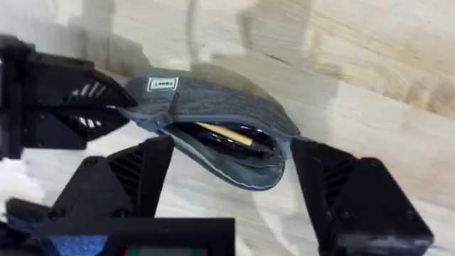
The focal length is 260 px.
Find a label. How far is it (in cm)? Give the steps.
Position in the image: (158, 82)
Edge pixels: (148, 84), (177, 84)
Size in the image = 177 - 148 = 29 px
Actual size ≈ 3.6 cm
Distance from the camera = focal length * actual size / size in the image = 260 * 3.6 / 29 = 32.3 cm
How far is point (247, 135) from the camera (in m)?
0.345
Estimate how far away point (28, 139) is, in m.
0.242
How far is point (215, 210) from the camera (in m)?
0.455
